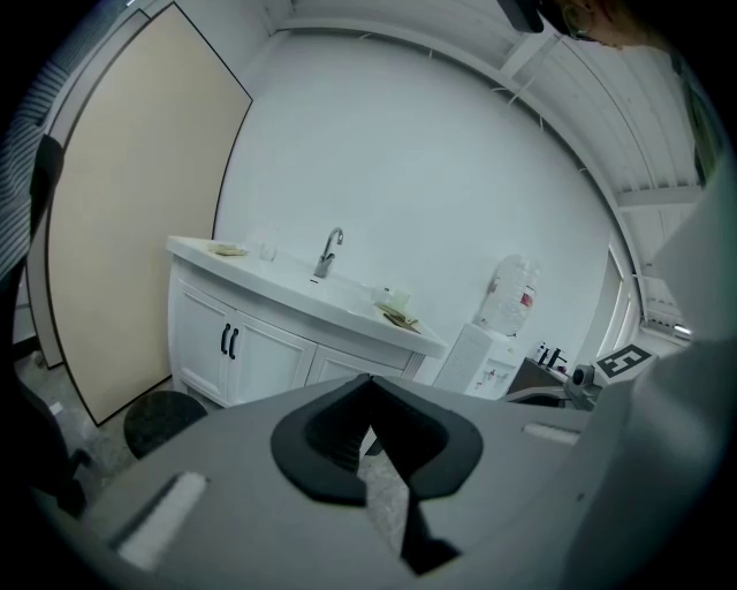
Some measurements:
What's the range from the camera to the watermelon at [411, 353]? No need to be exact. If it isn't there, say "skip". skip
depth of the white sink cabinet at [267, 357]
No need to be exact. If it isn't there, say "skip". Roughly 507 millimetres
